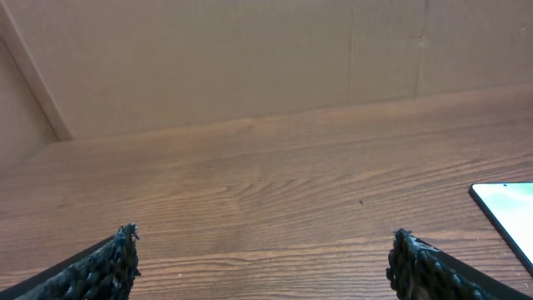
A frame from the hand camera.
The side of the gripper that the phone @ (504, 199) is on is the right.
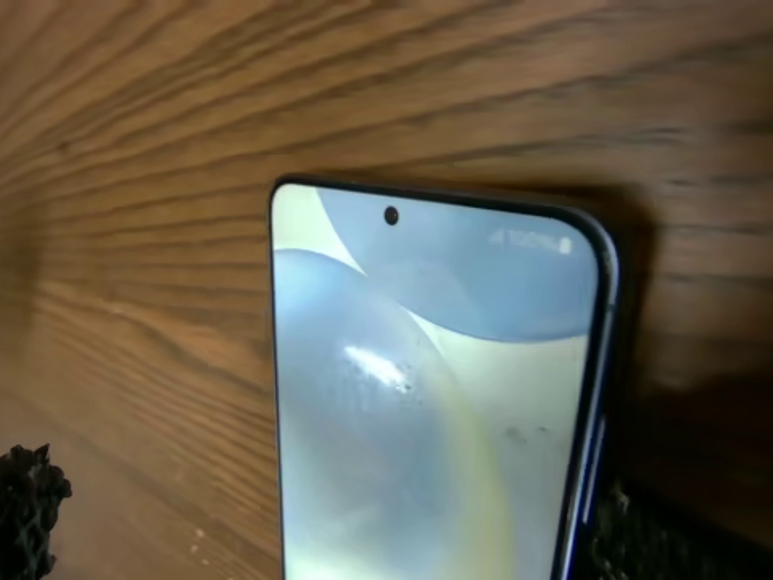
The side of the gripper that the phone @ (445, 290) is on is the right.
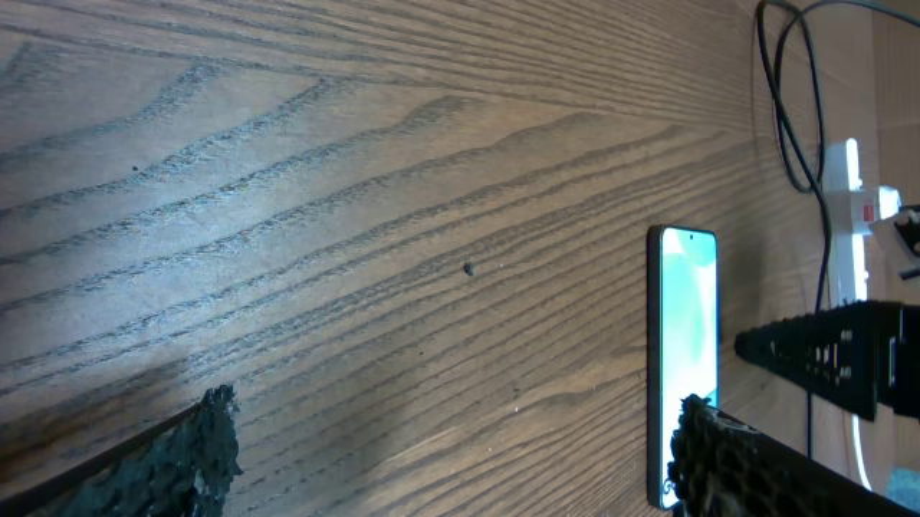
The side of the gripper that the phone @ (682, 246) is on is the right.
